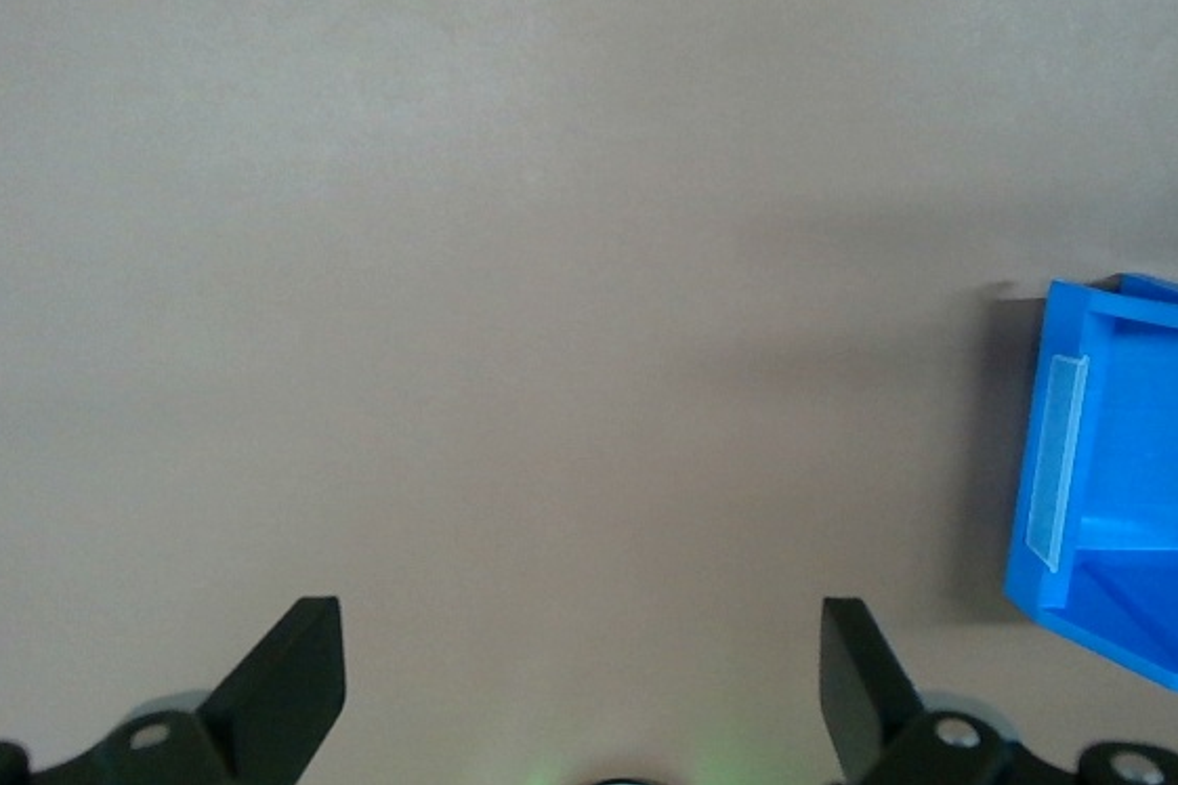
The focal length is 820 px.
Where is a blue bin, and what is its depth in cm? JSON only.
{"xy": [1158, 515], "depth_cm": 63.6}
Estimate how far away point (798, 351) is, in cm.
60.9
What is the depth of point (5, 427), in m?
0.64
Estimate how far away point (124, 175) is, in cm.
59.1
